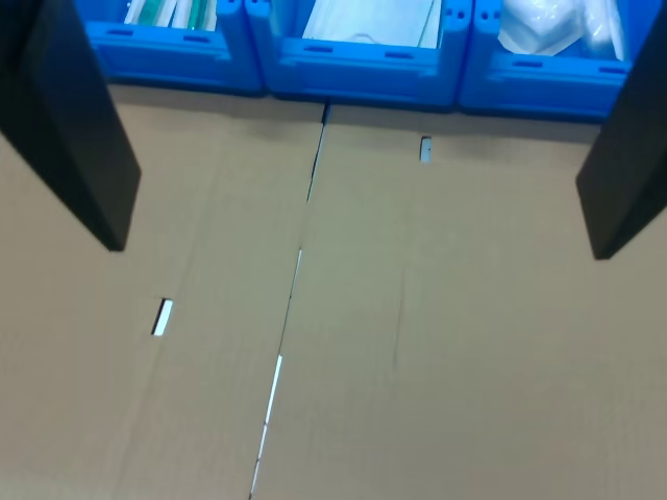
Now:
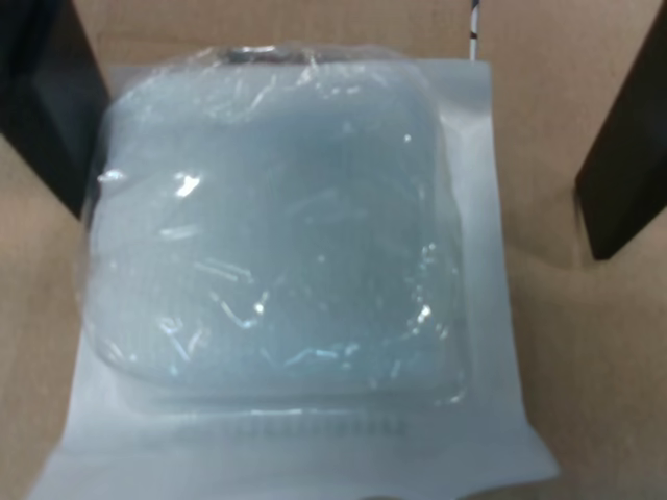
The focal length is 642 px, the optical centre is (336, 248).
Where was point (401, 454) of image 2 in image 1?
out of view
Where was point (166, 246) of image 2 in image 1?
out of view
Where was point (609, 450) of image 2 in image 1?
out of view
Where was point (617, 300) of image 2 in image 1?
out of view
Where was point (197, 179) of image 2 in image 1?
out of view
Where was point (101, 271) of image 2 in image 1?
out of view
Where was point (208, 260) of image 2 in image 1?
out of view
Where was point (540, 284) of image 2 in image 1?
out of view
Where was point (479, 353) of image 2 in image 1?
out of view
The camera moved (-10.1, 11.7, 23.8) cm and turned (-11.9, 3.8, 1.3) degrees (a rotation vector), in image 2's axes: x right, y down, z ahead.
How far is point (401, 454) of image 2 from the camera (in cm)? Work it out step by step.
Same point in image 1: out of view, so can't triangulate
Depth by eye ≈ 9.8 cm
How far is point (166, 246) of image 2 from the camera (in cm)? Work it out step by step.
Same point in image 1: out of view, so can't triangulate
Depth by eye ≈ 9.1 cm
